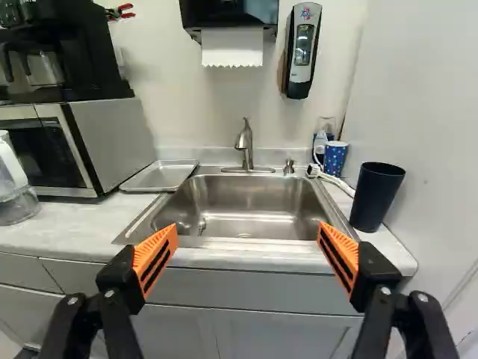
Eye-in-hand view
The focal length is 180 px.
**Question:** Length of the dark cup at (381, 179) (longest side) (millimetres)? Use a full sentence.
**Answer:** From one end to the other, the dark cup at (381, 179) is roughly 182 mm.

